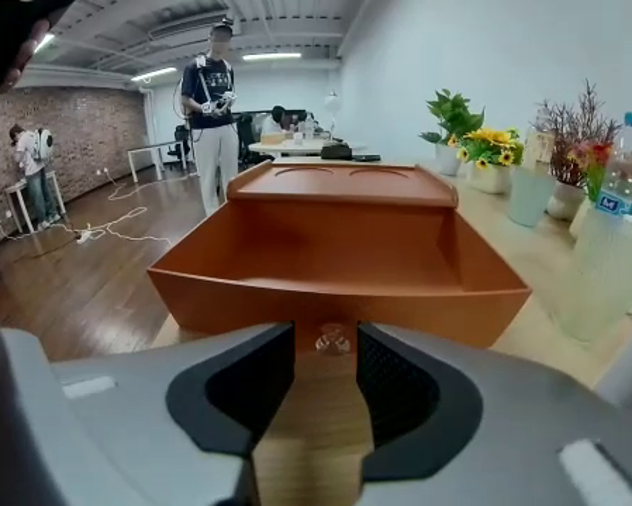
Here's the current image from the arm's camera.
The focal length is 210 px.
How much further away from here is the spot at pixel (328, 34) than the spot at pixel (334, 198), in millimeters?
~2747 millimeters.
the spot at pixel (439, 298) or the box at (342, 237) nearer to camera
The spot at pixel (439, 298).
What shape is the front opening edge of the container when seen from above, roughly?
Roughly rectangular
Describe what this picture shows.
A gripper faces an open, empty orange-brown box on a light wooden table, with potted plants to the right and people in a large room behind.
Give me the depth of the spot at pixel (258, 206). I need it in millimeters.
~233 millimeters.
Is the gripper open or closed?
The gripper is open, with a gap between its two fingers.
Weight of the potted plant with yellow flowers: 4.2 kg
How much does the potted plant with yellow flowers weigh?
The potted plant with yellow flowers weighs 4.2 kg.
